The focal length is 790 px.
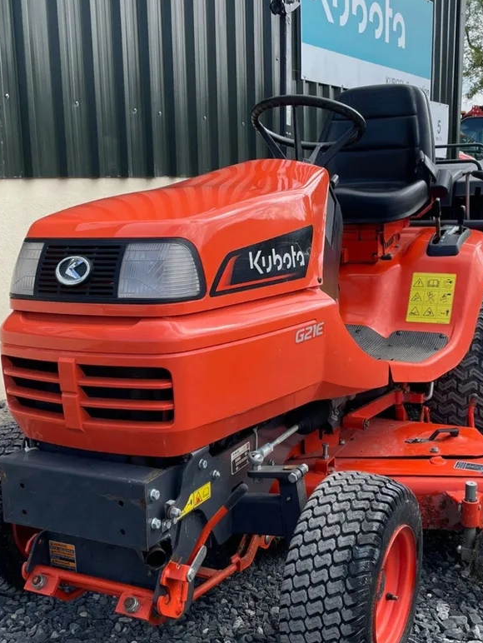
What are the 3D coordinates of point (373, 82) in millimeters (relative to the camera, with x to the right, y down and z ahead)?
(1402, -2542, 8299)

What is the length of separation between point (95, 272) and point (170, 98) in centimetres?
382

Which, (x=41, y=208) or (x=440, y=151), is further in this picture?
(x=440, y=151)

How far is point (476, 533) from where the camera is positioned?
2497mm

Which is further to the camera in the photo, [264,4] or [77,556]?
[264,4]

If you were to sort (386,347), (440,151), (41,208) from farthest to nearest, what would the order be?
(440,151) → (41,208) → (386,347)

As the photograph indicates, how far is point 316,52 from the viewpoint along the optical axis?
708 centimetres

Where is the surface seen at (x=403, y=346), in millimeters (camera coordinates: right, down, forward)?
(625, 98, 3014)

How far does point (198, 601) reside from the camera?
8.25 feet

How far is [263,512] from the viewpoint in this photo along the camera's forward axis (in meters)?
2.20

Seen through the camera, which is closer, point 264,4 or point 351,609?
point 351,609

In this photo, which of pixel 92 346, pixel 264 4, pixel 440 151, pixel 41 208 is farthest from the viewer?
pixel 440 151

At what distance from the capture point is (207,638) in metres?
2.32

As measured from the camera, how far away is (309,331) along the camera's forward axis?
2184mm

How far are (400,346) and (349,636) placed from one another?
137cm

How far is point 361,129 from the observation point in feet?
8.51

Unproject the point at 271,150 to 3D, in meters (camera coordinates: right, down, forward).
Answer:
(0.12, -0.68, 3.10)

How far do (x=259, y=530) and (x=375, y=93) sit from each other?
2.19 meters

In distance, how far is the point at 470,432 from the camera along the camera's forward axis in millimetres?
2882

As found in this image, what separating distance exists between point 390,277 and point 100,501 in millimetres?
1772

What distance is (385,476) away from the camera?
2.28 metres

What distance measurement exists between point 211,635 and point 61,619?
0.48 meters

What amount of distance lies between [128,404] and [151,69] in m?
3.89
